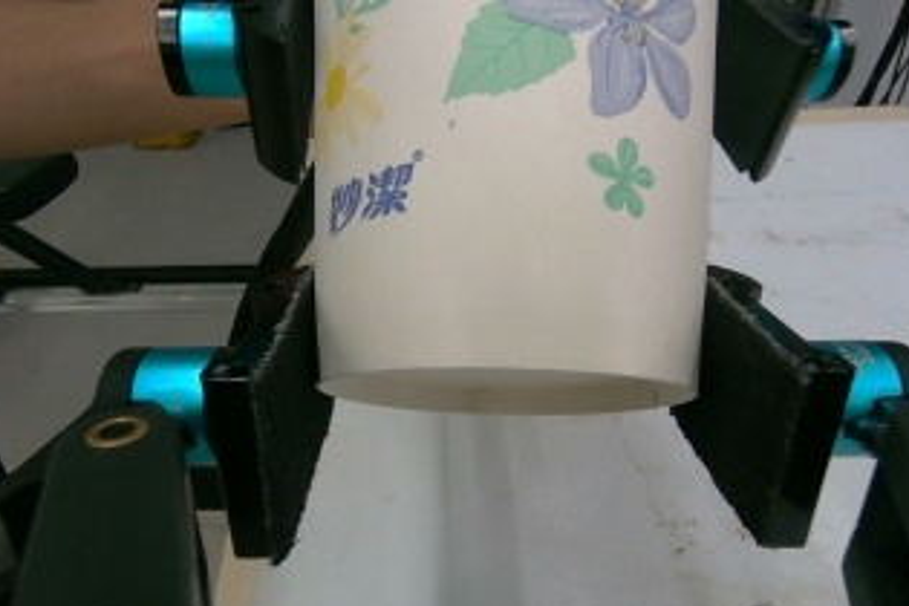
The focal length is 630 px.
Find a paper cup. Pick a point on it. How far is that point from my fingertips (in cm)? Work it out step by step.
Where the fingertips would meet: pixel (499, 382), depth ≈ 11.2 cm
Paper cup: pixel (515, 111), depth ≈ 7.4 cm
Ahead = object depth - fingertip depth = 7.4 - 11.2 = -3.8 cm
Right of the fingertips ≈ -0.1 cm
Down from the fingertips ≈ -3.4 cm
Total distance = sqrt(ahead^2 + right^2 + down^2) = sqrt((-3.8)^2 + (-0.1)^2 + (-3.4)^2) = 5.1 cm
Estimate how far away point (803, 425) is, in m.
0.074
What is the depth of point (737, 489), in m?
0.087
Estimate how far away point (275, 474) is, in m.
0.080
